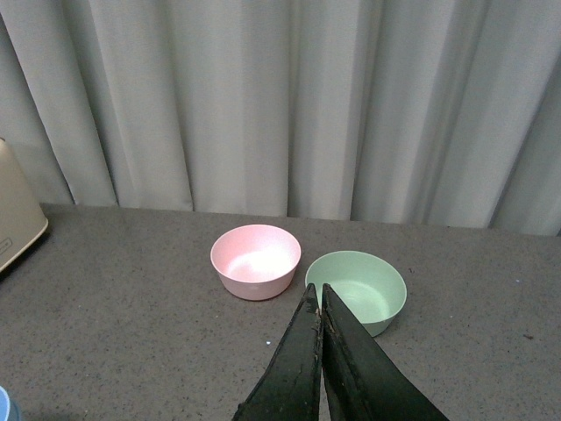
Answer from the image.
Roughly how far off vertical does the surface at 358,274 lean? 21 deg.
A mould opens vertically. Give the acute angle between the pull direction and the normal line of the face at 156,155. 83 deg.
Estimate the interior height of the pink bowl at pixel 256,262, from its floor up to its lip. 44 mm.
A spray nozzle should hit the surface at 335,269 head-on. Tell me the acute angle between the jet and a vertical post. 71 deg.
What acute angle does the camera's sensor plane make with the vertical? 32 deg.
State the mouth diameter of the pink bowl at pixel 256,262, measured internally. 114 mm.
